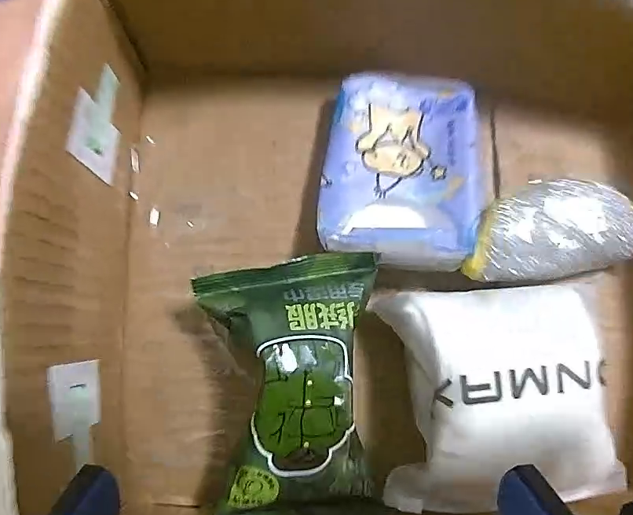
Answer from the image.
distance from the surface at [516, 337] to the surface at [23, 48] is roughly thirty-six centimetres
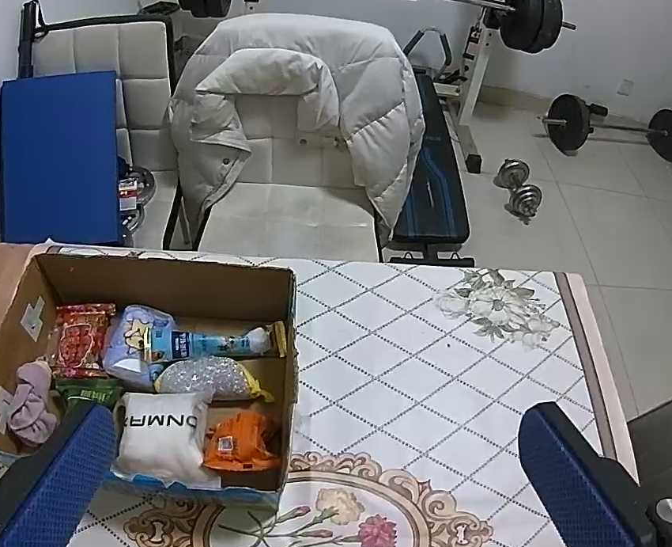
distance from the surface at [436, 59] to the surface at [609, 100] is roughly one hundred ten centimetres
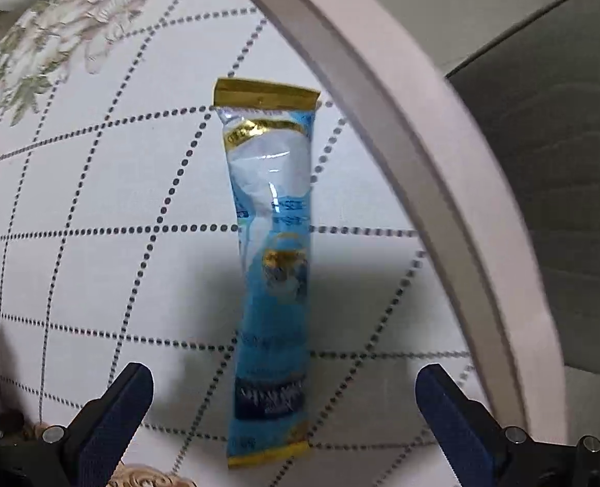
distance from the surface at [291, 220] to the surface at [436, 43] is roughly eleven centimetres
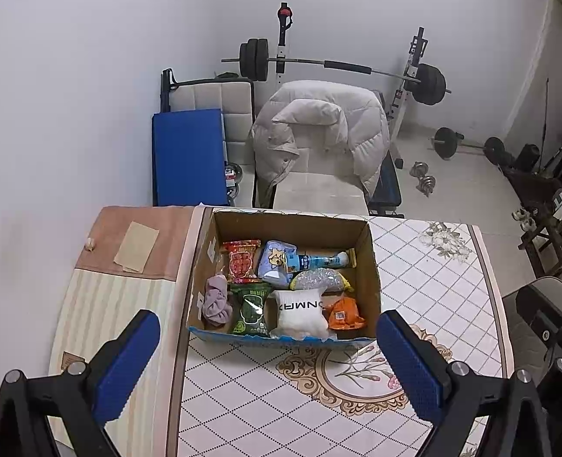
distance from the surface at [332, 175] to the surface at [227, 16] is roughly one hundred fifty centimetres
